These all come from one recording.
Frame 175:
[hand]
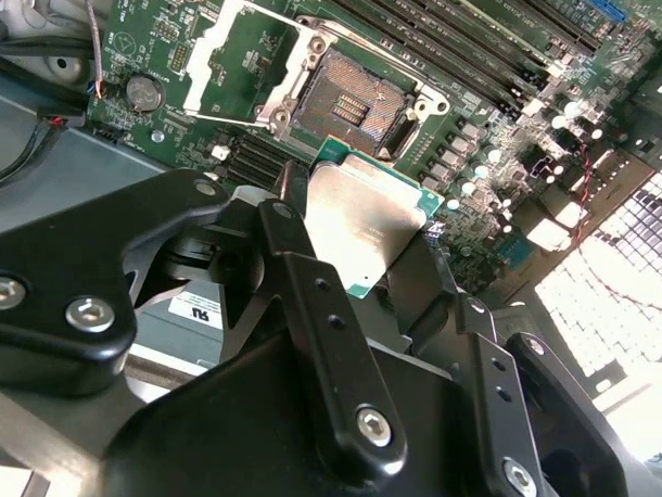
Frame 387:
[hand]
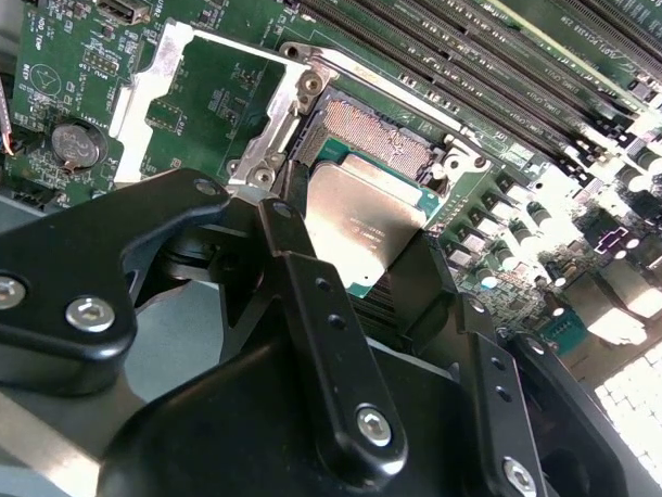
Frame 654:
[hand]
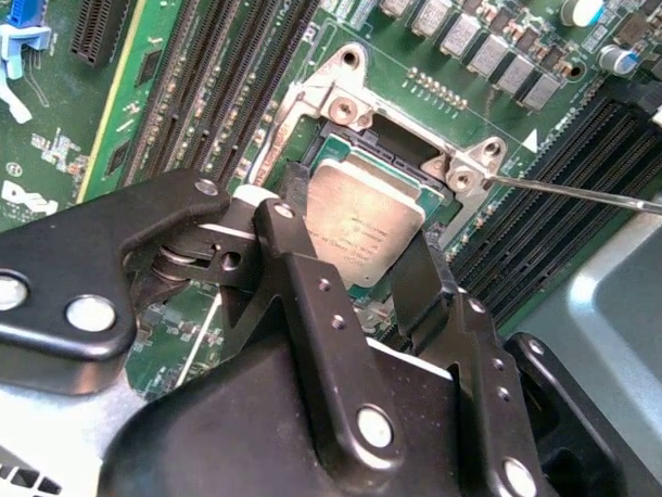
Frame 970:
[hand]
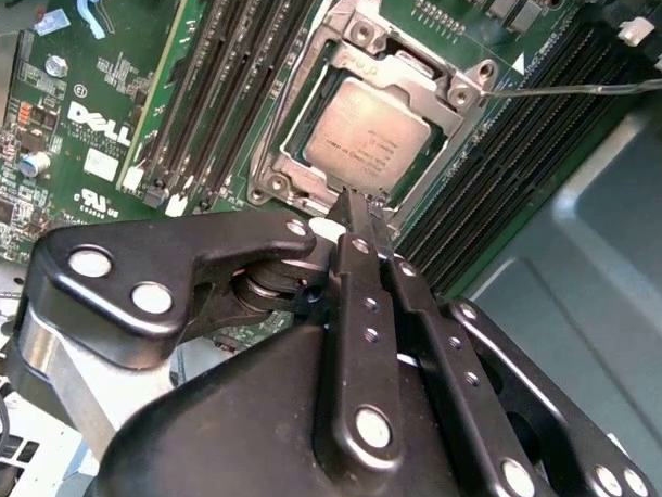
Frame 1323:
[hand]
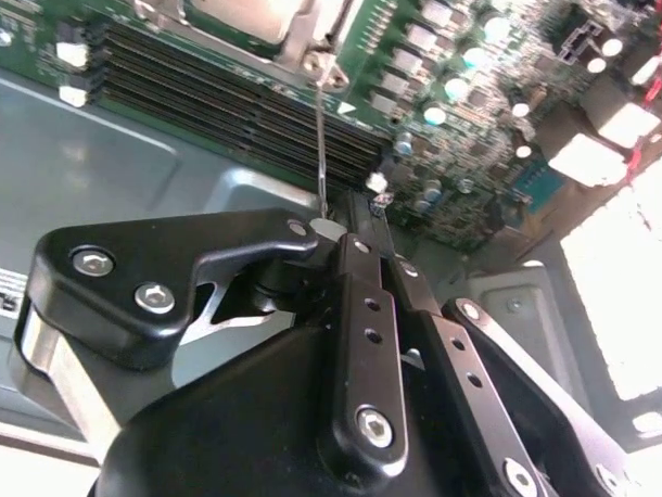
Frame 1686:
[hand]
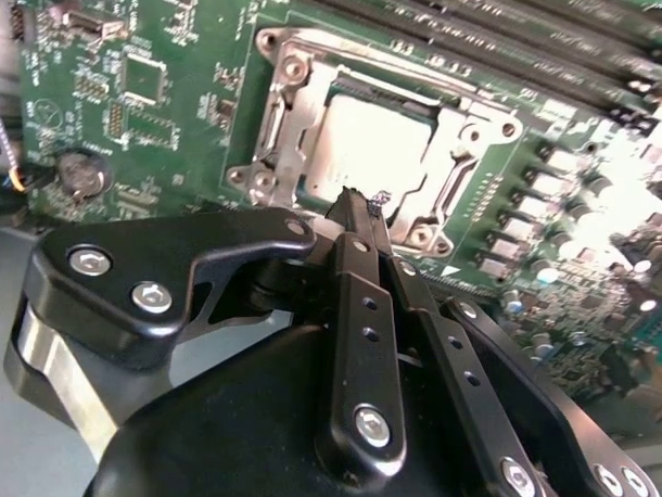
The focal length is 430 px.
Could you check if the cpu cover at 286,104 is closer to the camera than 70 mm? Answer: No.
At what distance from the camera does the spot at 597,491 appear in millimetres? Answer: 77
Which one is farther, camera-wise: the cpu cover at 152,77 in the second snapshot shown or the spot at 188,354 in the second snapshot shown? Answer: spot at 188,354 in the second snapshot shown
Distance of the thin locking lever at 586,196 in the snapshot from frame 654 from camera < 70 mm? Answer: No.
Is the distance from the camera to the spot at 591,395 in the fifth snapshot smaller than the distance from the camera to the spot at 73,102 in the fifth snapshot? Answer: Yes.
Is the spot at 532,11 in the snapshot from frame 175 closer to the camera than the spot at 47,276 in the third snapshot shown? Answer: No.
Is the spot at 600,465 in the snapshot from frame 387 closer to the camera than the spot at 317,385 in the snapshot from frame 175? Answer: No.
